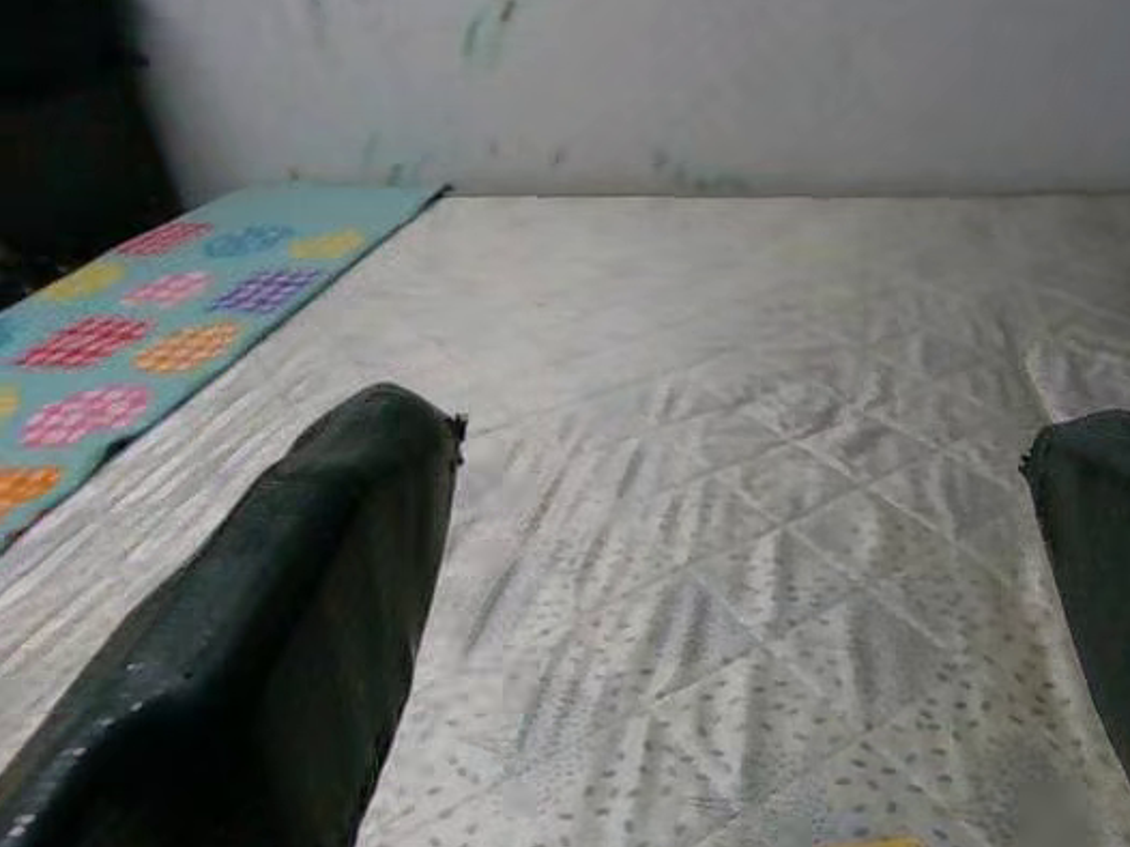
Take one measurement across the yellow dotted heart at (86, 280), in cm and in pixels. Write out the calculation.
Actual span ≈ 11.4 cm
Edge pixels: (51, 299), (120, 264)
Span in the image = √((120 − 51)² + (299 − 264)²) = 77 px
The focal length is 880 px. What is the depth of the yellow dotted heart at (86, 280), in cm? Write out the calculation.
Depth = focal length × actual span ÷ span in the image = 880 × 11.4 ÷ 77 = 130.3 cm
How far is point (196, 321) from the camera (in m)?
1.19
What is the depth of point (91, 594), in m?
0.74
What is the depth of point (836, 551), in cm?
71.9
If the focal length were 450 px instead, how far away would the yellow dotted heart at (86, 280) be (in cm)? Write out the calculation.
Depth = focal length × actual span ÷ span in the image = 450 × 11.4 ÷ 77 = 66.6 cm
